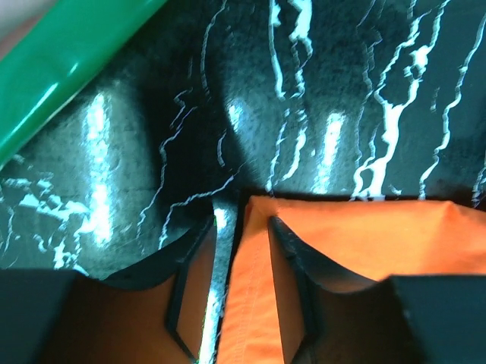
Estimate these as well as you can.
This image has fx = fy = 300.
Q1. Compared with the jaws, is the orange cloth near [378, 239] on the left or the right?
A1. Right.

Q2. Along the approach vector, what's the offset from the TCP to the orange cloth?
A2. Looks like 12 millimeters.

